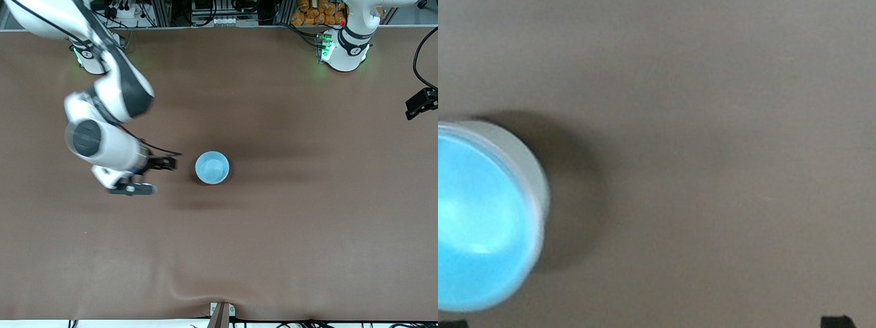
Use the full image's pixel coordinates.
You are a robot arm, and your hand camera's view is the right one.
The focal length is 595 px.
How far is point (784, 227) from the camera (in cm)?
39.3
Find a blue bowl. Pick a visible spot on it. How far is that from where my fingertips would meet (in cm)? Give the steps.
Where the fingertips would meet: at (646, 327), depth ~ 16.4 cm
Blue bowl: at (444, 213), depth ~ 39.8 cm
Forward = object depth - fingertip depth = 39.8 - 16.4 = 23.4 cm
Right of the fingertips ~ -15.1 cm
Down from the fingertips ~ 0.9 cm
Distance = sqrt(forward**2 + right**2 + down**2) = sqrt(23.4**2 + (-15.1)**2 + 0.9**2) = 27.9 cm
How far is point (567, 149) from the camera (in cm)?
39.8
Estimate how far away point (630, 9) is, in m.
0.36
